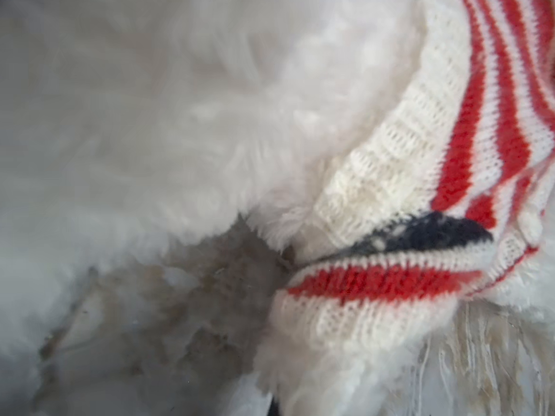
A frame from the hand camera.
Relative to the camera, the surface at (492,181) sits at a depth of 88 mm.
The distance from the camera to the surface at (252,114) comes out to 68 mm.
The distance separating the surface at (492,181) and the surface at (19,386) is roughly 143 mm.
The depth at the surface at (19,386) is 94 mm.
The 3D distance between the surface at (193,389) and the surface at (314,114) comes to 95 mm.
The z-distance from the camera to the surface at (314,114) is 70 mm.
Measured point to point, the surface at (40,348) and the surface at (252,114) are 90 mm apart.
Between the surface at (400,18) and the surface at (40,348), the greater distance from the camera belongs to the surface at (40,348).
